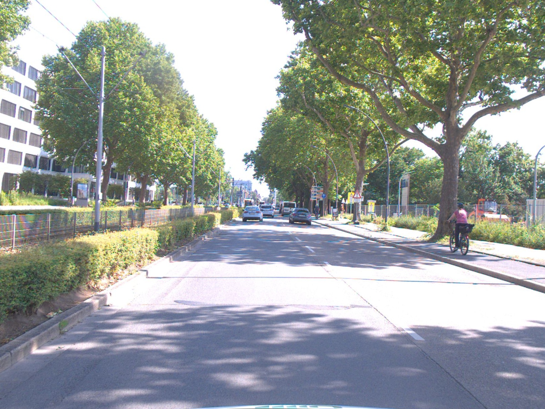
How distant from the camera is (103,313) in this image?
789cm

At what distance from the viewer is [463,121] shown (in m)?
30.1

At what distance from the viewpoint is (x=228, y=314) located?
7961 millimetres

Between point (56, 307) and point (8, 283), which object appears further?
point (56, 307)

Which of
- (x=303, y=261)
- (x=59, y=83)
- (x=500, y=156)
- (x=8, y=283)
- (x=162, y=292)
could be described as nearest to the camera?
(x=8, y=283)

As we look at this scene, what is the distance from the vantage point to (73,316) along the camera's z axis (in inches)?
278

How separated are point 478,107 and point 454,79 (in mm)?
2111

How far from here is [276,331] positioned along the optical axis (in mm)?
6905

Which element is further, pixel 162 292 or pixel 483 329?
pixel 162 292

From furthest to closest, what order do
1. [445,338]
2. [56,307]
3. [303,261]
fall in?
[303,261] > [56,307] > [445,338]

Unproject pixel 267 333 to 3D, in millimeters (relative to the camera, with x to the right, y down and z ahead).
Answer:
(-56, 1521, 6821)

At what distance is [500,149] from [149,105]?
161 feet

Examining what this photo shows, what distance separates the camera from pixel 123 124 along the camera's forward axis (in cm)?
6778

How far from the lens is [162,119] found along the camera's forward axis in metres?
72.8

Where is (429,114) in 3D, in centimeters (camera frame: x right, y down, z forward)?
(825, -450, 2891)

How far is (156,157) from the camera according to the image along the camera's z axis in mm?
74389

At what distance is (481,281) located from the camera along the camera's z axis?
43.9 ft

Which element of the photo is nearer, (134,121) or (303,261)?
(303,261)

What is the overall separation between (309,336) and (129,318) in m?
2.66

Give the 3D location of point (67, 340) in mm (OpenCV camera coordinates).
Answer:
(-2370, 1500, 6353)

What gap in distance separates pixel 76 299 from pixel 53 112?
213ft

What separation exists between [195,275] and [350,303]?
4335 millimetres

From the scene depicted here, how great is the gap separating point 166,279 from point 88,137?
63614mm
